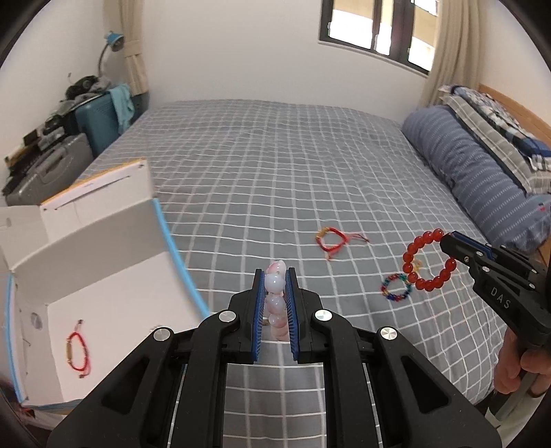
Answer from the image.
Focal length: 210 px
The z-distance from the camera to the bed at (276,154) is 677 millimeters.
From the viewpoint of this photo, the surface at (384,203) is 530 millimeters away.
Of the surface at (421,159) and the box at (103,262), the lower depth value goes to the box at (103,262).
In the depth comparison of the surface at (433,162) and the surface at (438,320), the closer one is the surface at (438,320).
